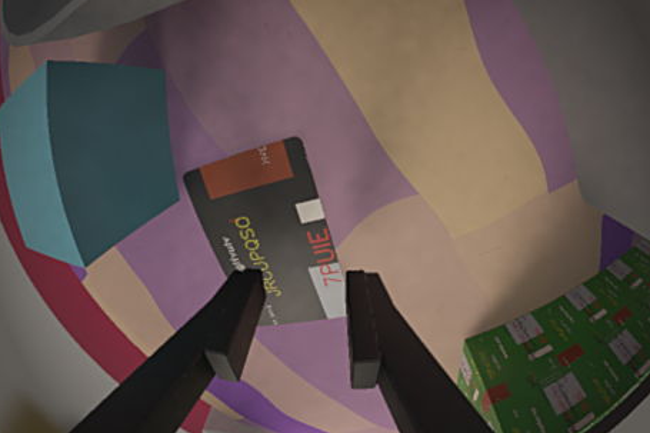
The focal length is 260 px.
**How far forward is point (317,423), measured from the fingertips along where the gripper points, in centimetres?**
~2.5 cm

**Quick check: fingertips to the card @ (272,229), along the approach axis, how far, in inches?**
~0.8 in

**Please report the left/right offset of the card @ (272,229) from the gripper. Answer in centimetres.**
1.4 cm to the left

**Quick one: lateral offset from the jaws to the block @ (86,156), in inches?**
2.3 in to the left

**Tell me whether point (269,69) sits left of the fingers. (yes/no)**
yes

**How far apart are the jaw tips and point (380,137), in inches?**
~2.3 in

